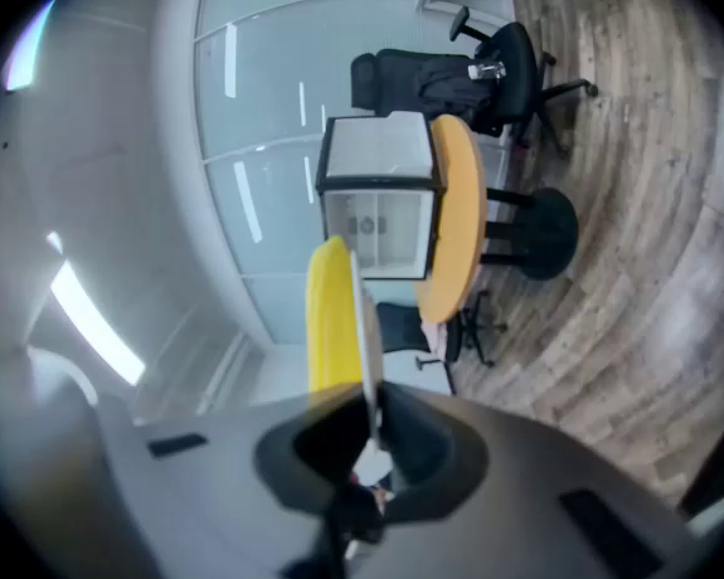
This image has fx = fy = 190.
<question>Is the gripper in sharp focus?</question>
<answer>No, the gripper in the foreground looks blurry.</answer>
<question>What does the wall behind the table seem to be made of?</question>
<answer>Frosted glass panels</answer>
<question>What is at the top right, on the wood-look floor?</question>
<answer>It is a black office chair with a dark garment on it.</answer>
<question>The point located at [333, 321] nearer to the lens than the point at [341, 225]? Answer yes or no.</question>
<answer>Yes.</answer>
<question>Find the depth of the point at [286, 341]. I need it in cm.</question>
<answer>~232.6 cm.</answer>
